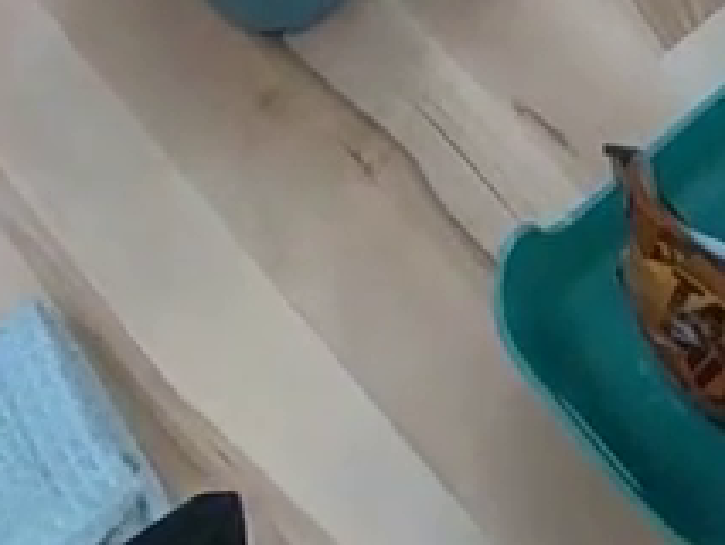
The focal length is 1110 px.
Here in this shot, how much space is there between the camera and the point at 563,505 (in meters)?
0.309

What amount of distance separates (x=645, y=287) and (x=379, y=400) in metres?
0.096

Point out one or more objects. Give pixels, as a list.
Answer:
- teal tray [634,451]

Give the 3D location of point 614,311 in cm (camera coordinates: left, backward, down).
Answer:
(-7.3, -31.9, 1.1)

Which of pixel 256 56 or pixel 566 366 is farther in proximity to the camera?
pixel 256 56

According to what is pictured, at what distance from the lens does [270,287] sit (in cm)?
34.3

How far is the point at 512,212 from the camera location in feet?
1.094

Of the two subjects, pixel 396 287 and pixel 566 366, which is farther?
pixel 396 287

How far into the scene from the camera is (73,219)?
1.189 ft

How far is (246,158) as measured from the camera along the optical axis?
0.355 metres

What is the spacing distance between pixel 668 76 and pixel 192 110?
0.149 metres

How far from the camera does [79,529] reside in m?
0.302

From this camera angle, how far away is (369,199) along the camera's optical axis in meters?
0.344

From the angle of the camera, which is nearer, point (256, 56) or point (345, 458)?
point (345, 458)

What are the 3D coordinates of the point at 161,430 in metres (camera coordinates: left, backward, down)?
(0.060, -0.338, 0.048)

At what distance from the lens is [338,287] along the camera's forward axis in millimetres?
339

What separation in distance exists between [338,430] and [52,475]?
81 millimetres

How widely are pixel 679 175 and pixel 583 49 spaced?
0.056 meters
